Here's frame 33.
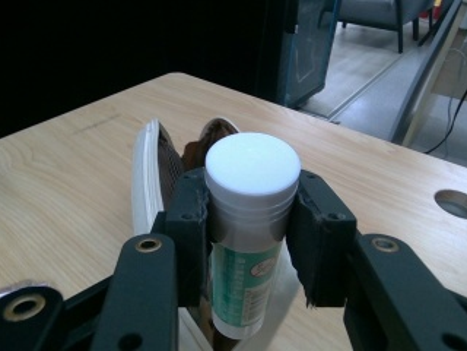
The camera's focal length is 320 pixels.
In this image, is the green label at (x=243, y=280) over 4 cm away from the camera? Yes.
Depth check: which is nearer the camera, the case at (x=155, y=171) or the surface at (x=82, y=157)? The case at (x=155, y=171).
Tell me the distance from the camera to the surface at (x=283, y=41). Approx. 139.7 cm.
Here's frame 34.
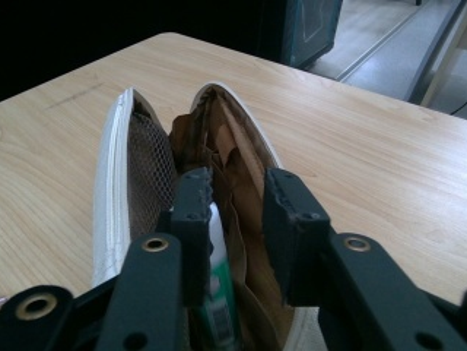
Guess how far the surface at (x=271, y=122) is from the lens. Approx. 37.2 cm.
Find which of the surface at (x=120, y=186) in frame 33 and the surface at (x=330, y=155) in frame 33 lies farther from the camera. The surface at (x=330, y=155) in frame 33.
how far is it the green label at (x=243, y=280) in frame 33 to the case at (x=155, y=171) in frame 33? Approx. 13.6 cm.
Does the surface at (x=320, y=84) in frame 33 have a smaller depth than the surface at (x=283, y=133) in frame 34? No.
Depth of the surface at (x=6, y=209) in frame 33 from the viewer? Approx. 34.1 cm.
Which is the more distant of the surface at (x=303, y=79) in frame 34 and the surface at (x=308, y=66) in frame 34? The surface at (x=308, y=66) in frame 34.
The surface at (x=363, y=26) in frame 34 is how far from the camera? Approx. 230.9 cm.
